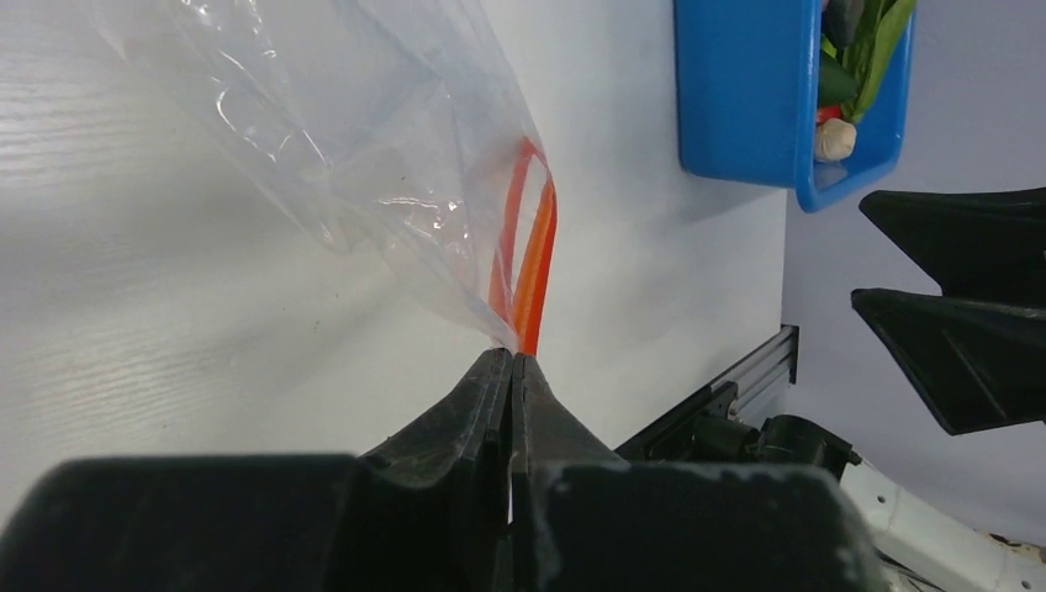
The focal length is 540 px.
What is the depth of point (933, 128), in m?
0.641
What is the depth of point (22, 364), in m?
0.199
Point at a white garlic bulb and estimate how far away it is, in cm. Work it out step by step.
Location: (836, 132)
Edge pixels: (833, 161), (837, 118)
Apparent size = √((837 − 833)² + (161 − 118)²) = 43 px
Real size ≈ 4.4 cm
Distance = focal length × real size / apparent size = 540 × 4.4 / 43 = 55.3 cm
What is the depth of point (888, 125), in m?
0.593
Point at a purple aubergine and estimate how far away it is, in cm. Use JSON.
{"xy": [840, 31], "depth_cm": 52.9}
